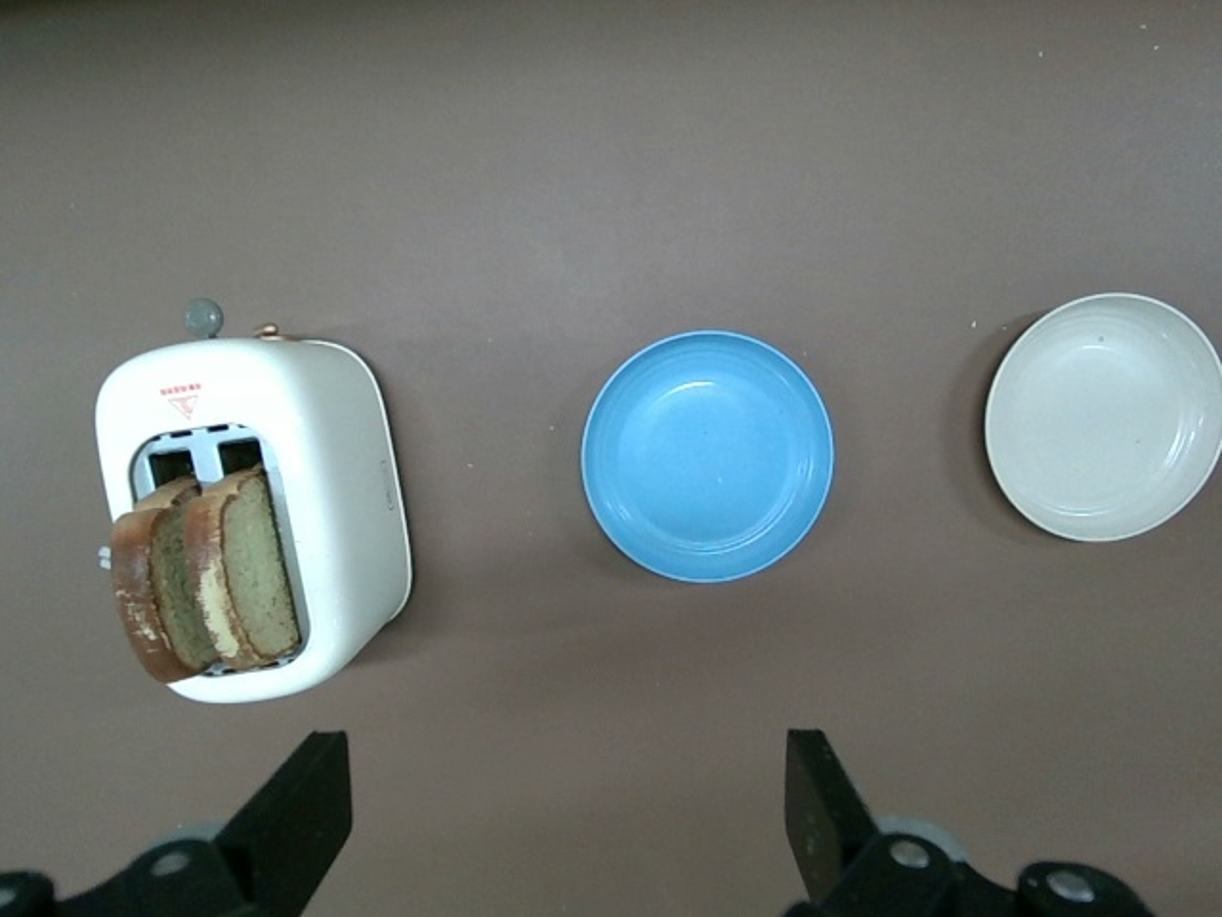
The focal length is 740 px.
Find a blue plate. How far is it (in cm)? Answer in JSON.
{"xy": [707, 447], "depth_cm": 59.8}
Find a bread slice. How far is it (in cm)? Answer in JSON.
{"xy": [231, 539], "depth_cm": 39.5}
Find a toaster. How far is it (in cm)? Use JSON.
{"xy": [205, 409], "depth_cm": 43.2}
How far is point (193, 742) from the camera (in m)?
0.624
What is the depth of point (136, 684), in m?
0.617
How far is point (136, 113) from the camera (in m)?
0.562
